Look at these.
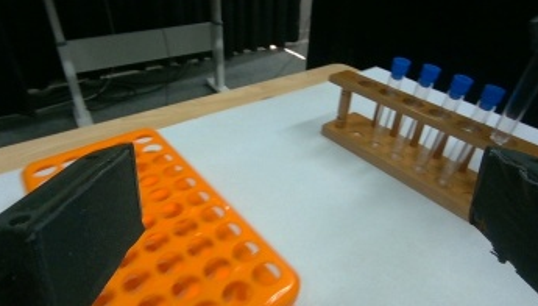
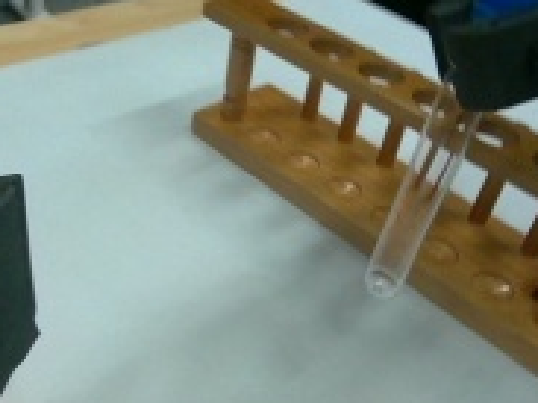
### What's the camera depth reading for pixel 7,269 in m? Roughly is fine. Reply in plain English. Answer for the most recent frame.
It's roughly 0.08 m from the lens.

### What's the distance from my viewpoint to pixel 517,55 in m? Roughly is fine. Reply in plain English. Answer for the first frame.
Pixel 517,55 sits about 0.89 m away.

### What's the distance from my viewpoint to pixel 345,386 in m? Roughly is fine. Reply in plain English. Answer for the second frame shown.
About 0.27 m from the camera.

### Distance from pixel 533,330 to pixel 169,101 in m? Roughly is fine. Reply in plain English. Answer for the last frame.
Best guess: 0.26 m.

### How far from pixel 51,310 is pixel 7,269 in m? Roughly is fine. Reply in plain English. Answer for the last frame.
Approximately 0.20 m.

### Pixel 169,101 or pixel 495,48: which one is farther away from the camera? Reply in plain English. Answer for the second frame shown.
Pixel 169,101 lies farther out.

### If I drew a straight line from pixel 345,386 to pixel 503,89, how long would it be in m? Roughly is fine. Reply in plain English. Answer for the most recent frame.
Somewhere around 0.15 m.

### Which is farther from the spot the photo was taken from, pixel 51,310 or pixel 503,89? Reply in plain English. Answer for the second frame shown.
Pixel 51,310 is the more distant one.

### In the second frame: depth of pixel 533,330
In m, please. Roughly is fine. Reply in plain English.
Pixel 533,330 sits about 0.29 m away.

